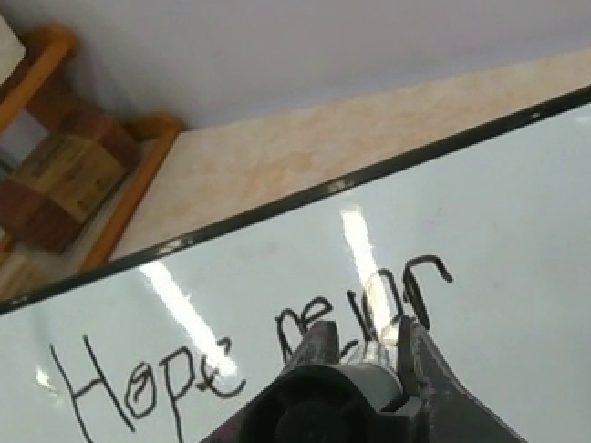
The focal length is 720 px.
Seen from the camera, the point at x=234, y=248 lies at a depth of 29.0 centimeters.
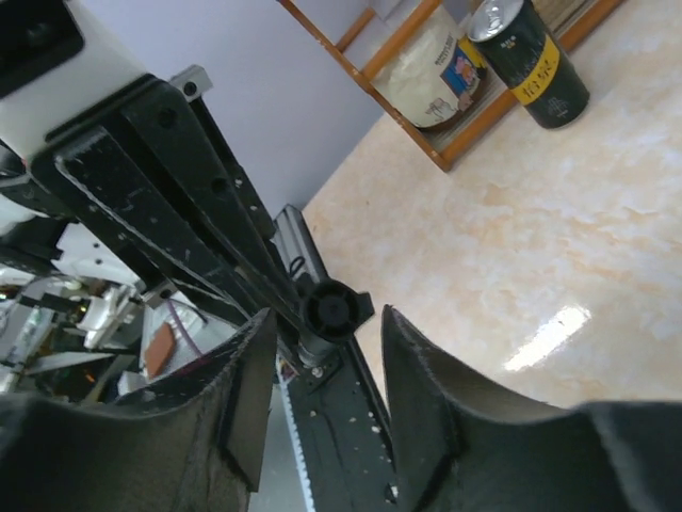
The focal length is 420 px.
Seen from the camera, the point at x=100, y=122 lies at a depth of 15.5 centimeters.
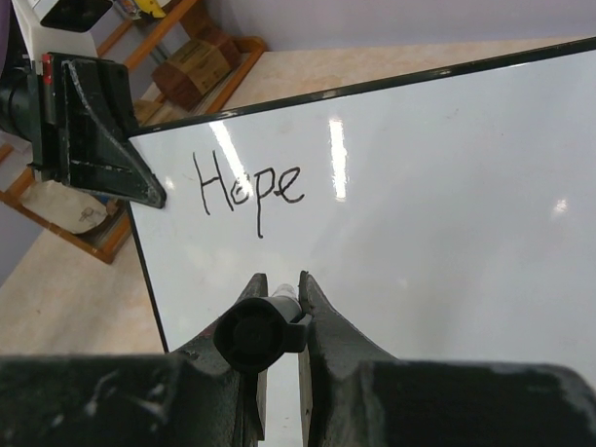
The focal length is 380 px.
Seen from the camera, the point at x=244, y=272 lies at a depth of 30.6 centimeters.
